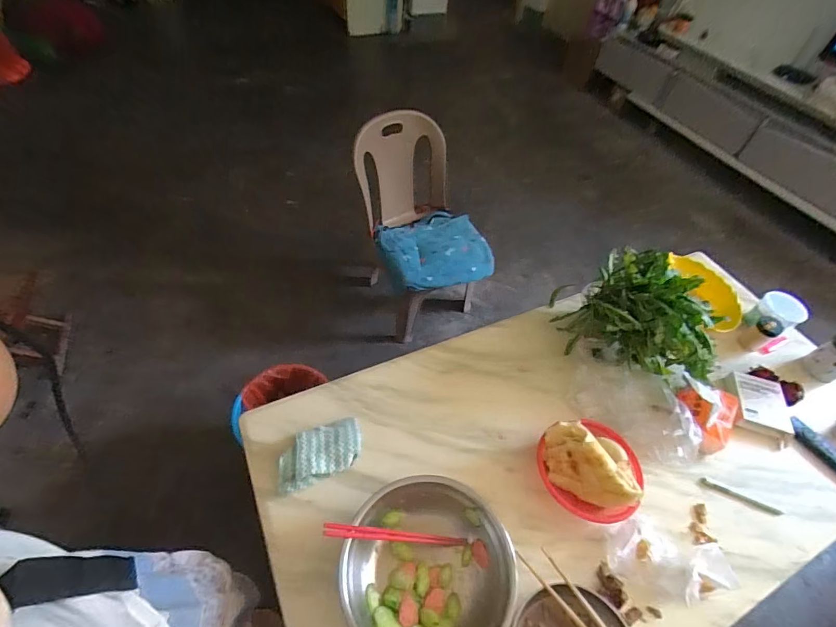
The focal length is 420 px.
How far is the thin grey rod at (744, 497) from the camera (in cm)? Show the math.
Opposite edges: (699, 479), (782, 514)
Real size ~ 16.8 cm
Apparent size = sqrt((782 - 699)**2 + (514 - 479)**2) = 90 px
Distance = focal length * real size / apparent size = 420 * 16.8 / 90 = 78.4 cm
